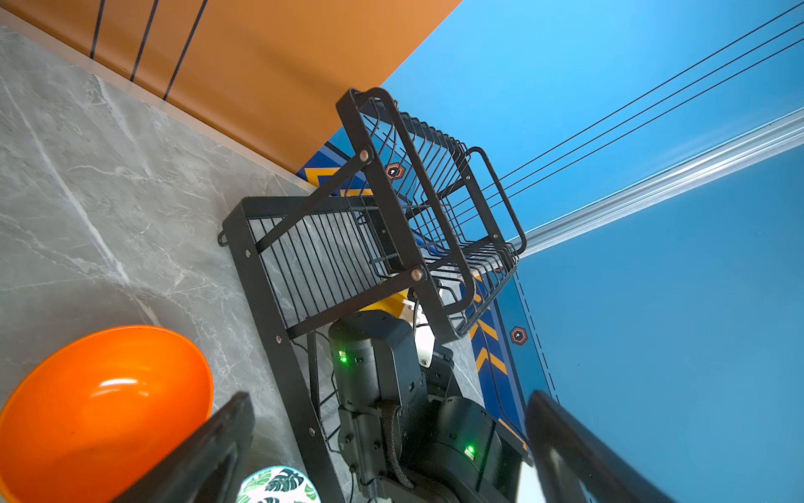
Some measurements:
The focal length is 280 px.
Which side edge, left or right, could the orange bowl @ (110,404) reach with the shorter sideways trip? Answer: Left.
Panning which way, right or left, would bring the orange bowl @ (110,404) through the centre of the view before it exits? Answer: Left.
